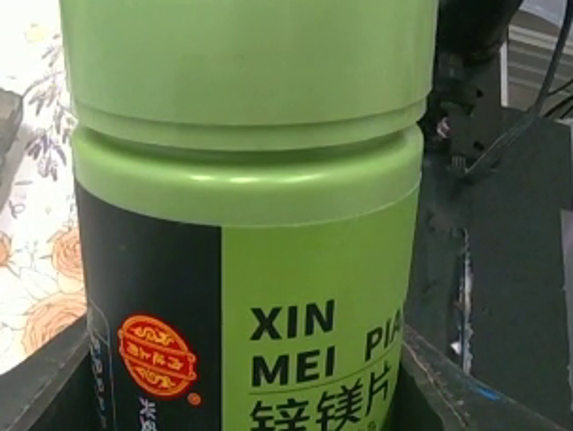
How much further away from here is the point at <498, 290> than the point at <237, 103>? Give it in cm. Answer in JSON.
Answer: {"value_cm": 30.5}
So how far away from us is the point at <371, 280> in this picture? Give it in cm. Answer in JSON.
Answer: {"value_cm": 9.5}
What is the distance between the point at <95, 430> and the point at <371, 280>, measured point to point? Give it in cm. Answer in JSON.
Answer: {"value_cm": 5.6}
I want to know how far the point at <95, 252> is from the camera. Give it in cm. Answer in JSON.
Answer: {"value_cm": 9.8}
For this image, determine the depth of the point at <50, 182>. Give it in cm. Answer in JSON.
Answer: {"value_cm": 36.0}
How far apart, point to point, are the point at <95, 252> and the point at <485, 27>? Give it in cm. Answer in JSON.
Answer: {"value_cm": 38.4}
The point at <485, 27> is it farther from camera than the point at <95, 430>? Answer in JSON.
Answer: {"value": true}
